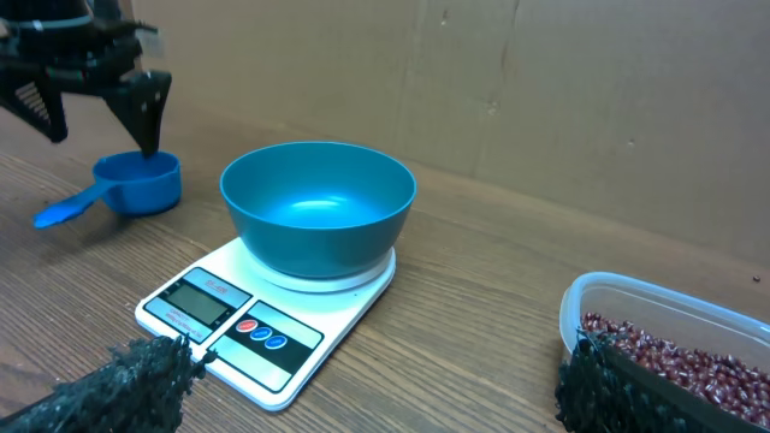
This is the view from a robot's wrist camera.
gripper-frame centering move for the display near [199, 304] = left 14.8 centimeters / down 12.4 centimeters
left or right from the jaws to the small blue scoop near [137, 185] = left
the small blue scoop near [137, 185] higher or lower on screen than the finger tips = higher
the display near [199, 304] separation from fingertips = 26.5 centimeters
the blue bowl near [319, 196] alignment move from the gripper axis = left 6.9 centimeters / down 8.6 centimeters
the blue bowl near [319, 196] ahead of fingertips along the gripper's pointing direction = 31.8 centimeters
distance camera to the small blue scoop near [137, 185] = 41.7 centimeters
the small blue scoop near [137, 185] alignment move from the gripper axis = left 26.4 centimeters / down 7.4 centimeters
